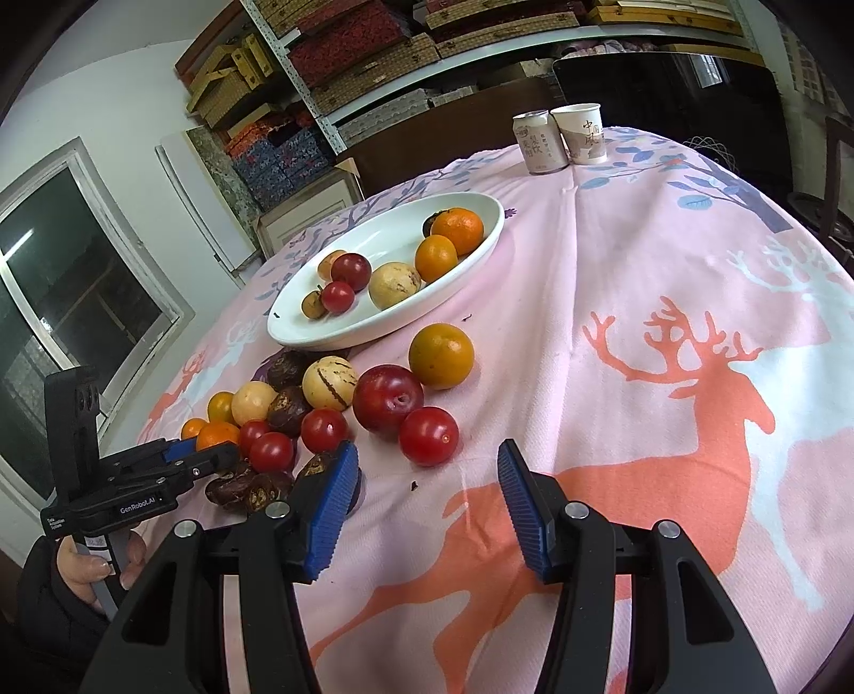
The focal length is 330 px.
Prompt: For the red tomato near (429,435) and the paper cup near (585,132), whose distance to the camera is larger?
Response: The paper cup is deeper.

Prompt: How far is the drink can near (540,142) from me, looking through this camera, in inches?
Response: The drink can near (540,142) sits about 14.0 in away.

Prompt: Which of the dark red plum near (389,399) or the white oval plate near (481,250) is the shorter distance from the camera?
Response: Looks like the dark red plum.

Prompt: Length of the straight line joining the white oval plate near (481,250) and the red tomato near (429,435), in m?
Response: Around 0.140 m, point to point.

